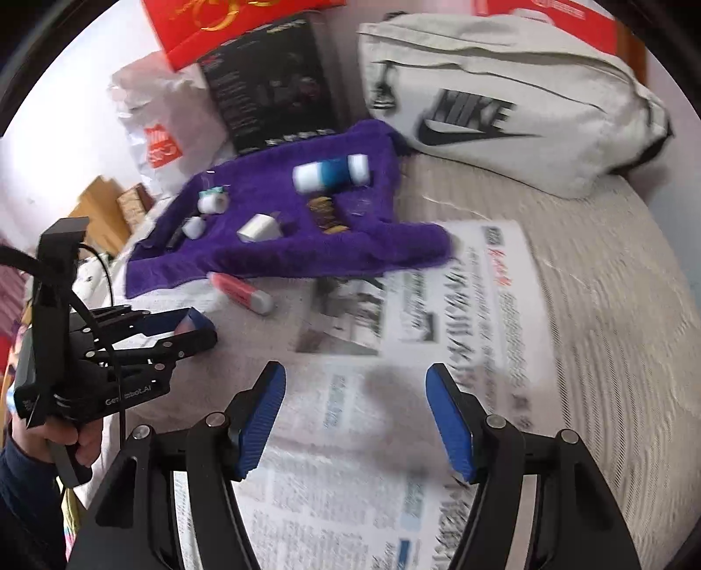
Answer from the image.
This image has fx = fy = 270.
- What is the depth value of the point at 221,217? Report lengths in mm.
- 309 mm
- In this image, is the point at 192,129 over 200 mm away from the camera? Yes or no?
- Yes
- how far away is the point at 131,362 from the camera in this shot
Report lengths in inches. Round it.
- 5 in
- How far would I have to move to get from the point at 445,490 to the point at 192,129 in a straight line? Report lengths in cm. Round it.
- 57 cm
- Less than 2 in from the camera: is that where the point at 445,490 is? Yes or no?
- No
